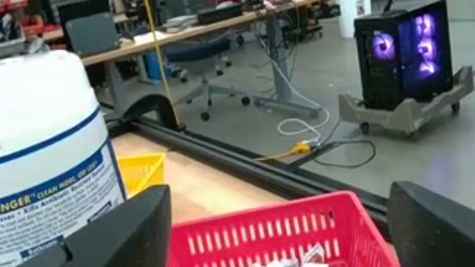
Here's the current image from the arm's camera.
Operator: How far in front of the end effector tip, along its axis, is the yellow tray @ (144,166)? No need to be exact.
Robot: ~38 centimeters.
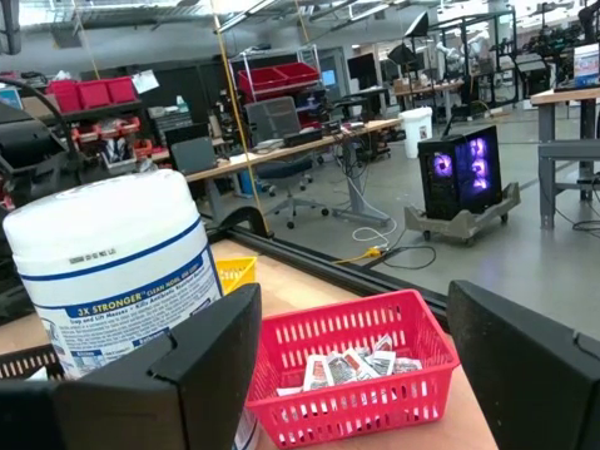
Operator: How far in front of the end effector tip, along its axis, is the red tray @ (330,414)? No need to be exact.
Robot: ~12 centimeters.
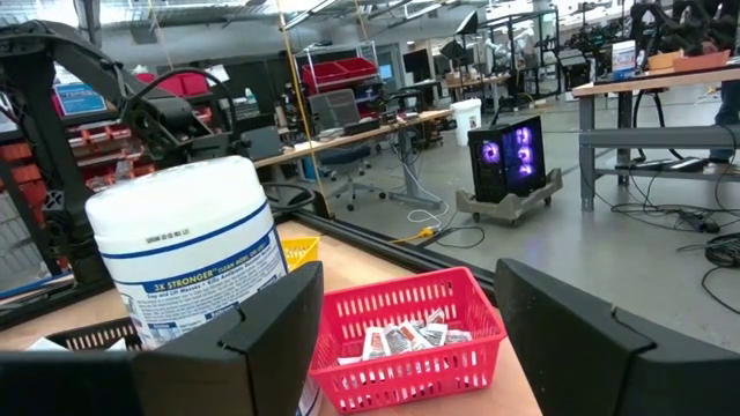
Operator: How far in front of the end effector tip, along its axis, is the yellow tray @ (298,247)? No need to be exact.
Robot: ~39 centimeters.
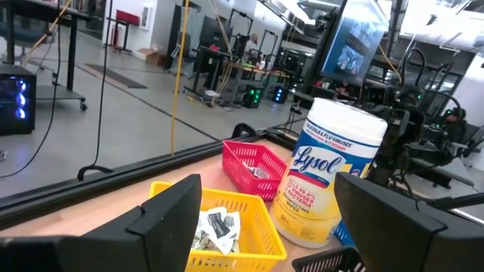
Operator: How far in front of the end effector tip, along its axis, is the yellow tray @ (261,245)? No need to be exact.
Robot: ~14 centimeters.
